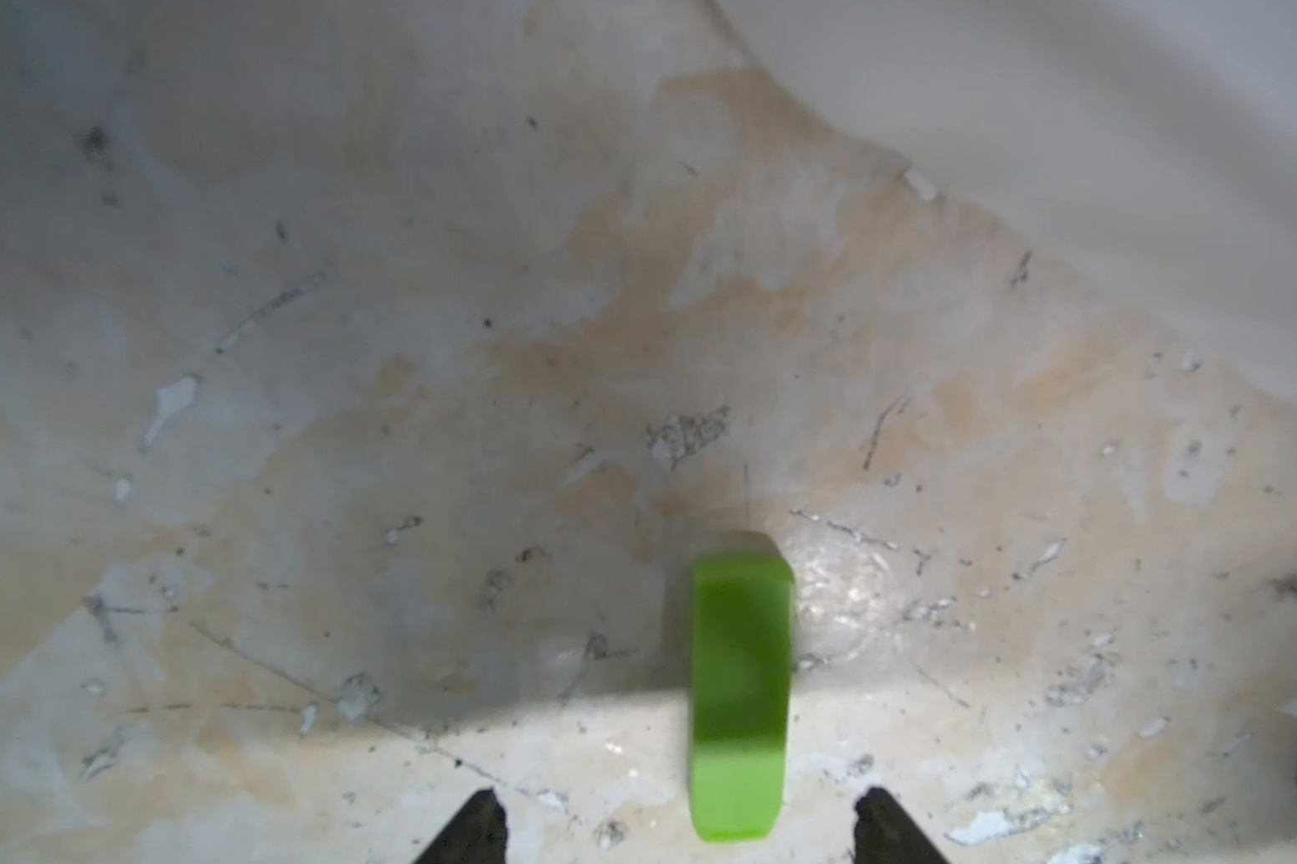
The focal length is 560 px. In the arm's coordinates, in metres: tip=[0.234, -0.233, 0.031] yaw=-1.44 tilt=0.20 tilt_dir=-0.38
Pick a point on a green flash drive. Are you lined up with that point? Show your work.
Green flash drive: pixel (739, 688)
Going straight down, the gripper lands at: (695, 759)
Error right in the picture ~ 0.008 m
Error up in the picture ~ 0.015 m
Picture right, in the arm's axes = (cos(yaw), sin(yaw)) = (cos(-1.44), sin(-1.44)) = (0.130, -0.991)
Picture up, in the arm's axes = (-sin(yaw), cos(yaw)) = (0.991, 0.130)
Move = error right * picture right + error up * picture up = 0.008 * (0.130, -0.991) + 0.015 * (0.991, 0.130) = (0.016, -0.006) m
New position = tip + move = (0.234, -0.233) + (0.016, -0.006) = (0.250, -0.239) m
Length of the move = sqrt(0.016**2 + (-0.006)**2) = 0.017 m
Lined up (within 0.02 m)? 0.017 < 0.02, so yes
